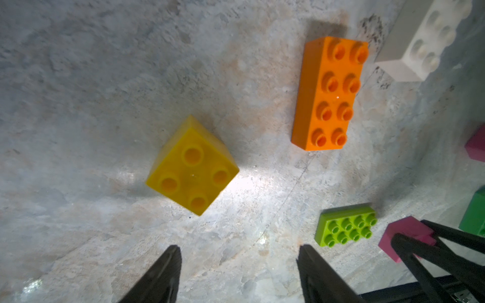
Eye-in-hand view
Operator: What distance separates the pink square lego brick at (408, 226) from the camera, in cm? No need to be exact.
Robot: 17cm.
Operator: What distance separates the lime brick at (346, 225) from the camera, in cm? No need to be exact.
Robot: 17cm.
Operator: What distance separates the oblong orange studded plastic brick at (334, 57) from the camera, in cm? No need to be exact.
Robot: 10cm.
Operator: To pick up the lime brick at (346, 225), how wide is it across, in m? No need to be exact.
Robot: 0.03m.
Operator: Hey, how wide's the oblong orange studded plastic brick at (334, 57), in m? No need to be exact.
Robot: 0.04m.
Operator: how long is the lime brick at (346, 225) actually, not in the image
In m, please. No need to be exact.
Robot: 0.07m.
